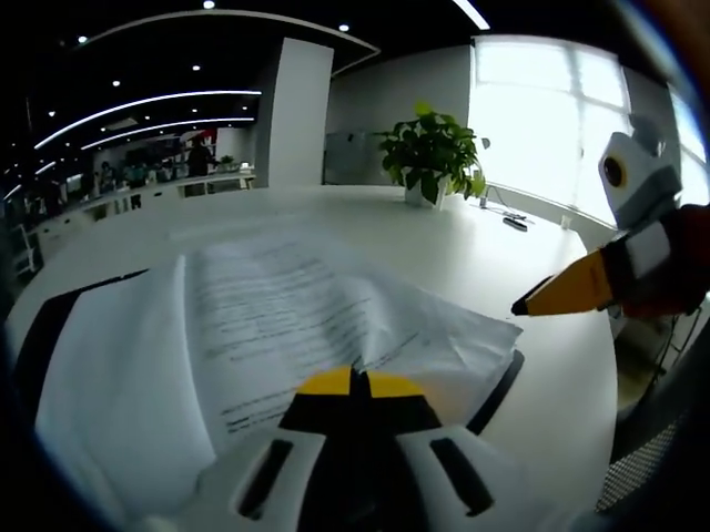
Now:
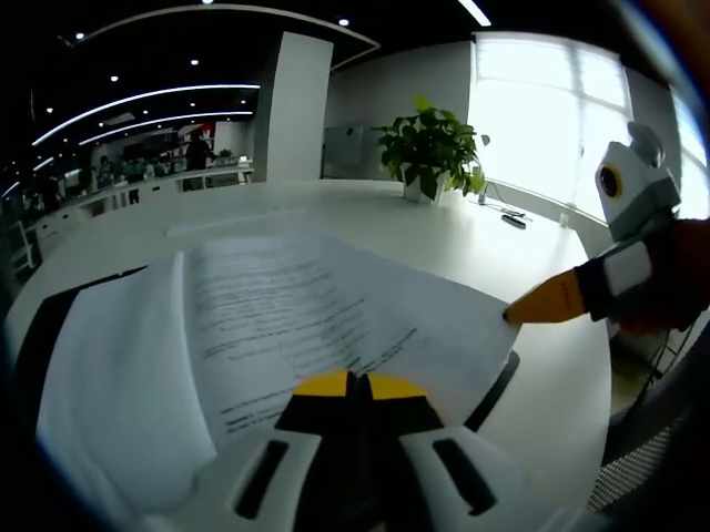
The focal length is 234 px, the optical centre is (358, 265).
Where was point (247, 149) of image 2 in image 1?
[249, 155]
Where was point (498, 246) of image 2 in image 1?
[500, 249]
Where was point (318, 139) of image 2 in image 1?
[320, 145]
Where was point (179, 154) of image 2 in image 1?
[180, 160]
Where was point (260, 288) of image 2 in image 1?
[262, 291]
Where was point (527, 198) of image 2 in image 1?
[528, 201]
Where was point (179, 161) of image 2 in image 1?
[180, 167]
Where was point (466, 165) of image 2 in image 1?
[467, 169]
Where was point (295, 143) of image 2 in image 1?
[297, 149]
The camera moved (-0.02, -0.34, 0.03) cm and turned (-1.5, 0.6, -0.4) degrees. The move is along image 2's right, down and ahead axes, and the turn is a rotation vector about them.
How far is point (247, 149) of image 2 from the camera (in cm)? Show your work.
Match in image 1: (249, 155)
Lens distortion: too large to triangulate
Depth by eye ≈ 549.8 cm
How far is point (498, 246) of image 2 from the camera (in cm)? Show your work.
Match in image 1: (500, 249)
Lens distortion: too large to triangulate
Depth by eye ≈ 40.7 cm
